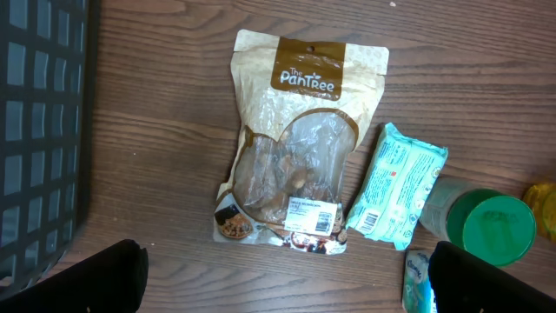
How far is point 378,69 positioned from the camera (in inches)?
11.35

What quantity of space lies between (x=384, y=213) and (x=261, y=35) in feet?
0.752

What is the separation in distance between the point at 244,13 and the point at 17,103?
0.211 metres

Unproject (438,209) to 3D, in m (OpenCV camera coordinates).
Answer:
(0.158, 0.052, 0.279)

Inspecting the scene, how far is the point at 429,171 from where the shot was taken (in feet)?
0.966

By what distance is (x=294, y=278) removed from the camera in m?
0.333

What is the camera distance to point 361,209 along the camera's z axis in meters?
0.300

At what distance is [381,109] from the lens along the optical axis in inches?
12.30

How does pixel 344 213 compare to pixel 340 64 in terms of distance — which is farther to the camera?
pixel 344 213

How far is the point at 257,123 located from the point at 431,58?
0.674 feet

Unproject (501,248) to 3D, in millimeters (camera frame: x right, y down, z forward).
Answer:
(196, 80, 246)

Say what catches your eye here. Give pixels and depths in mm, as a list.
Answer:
- jar (497,228): 244 mm
- packet (398,193): 298 mm
- pouch (290,152): 283 mm

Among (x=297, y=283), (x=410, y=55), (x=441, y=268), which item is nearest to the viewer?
(x=441, y=268)

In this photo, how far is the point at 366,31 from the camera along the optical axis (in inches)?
11.89

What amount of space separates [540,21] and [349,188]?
0.277 meters

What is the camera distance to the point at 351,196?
0.320m

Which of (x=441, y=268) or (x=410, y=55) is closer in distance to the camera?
(x=441, y=268)

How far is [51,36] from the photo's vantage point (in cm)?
21.0
